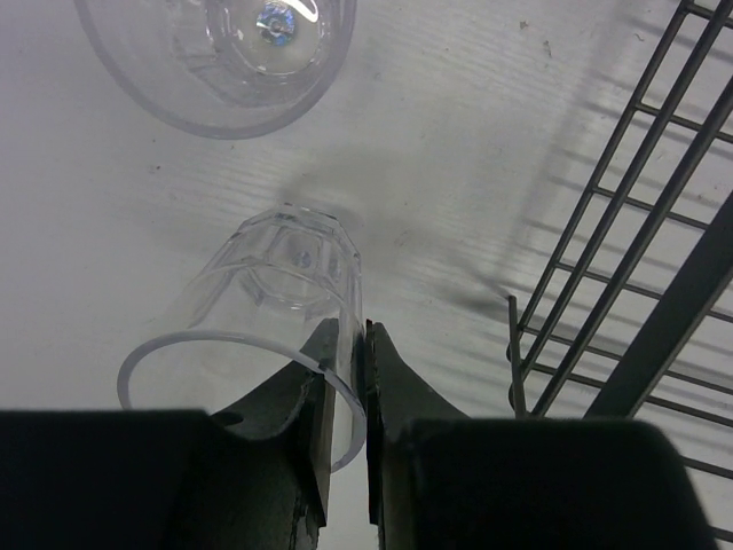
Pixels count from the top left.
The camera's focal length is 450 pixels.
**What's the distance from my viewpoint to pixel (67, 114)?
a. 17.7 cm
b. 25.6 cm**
a. 17.7 cm

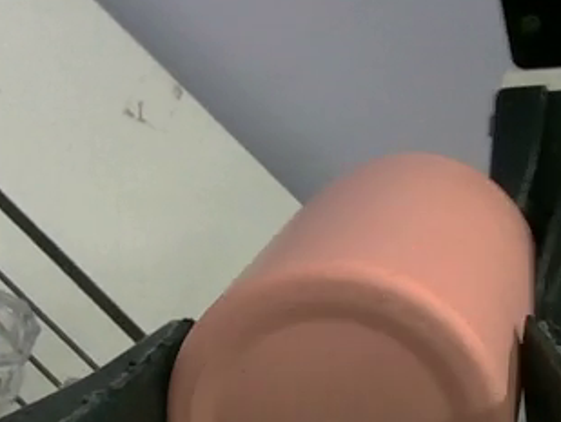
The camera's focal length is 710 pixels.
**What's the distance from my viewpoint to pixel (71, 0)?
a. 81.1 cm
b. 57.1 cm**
a. 81.1 cm

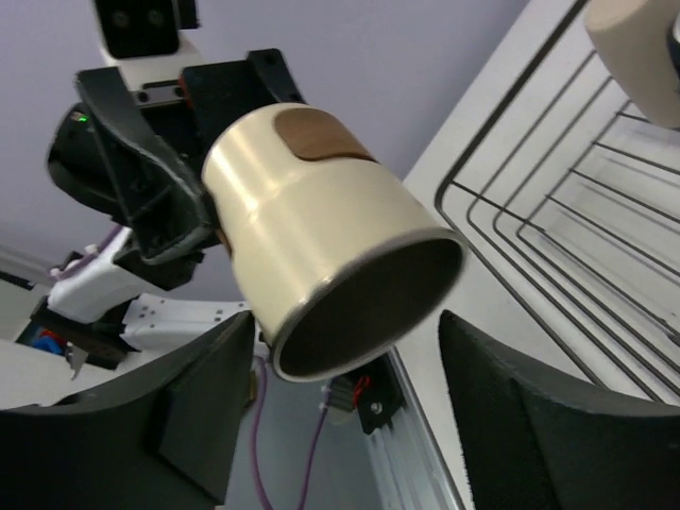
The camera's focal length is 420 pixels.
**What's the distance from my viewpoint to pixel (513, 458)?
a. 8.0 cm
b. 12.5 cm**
a. 8.0 cm

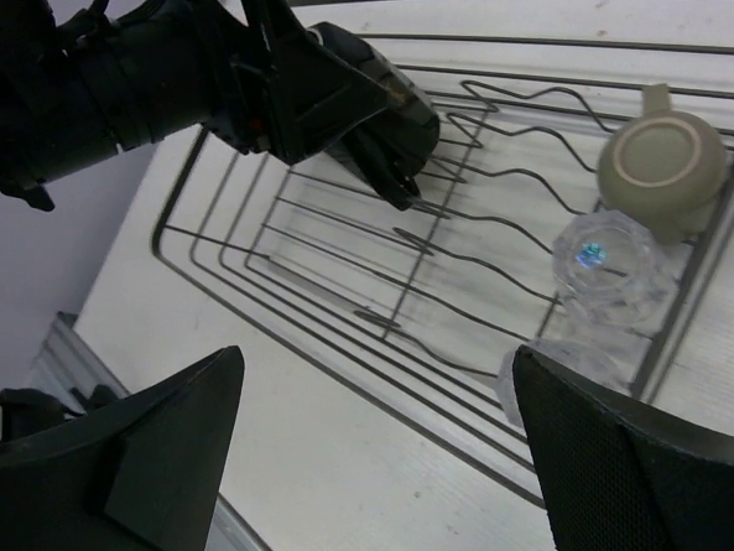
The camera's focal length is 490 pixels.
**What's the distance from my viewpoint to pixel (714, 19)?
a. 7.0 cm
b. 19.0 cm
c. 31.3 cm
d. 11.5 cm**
c. 31.3 cm

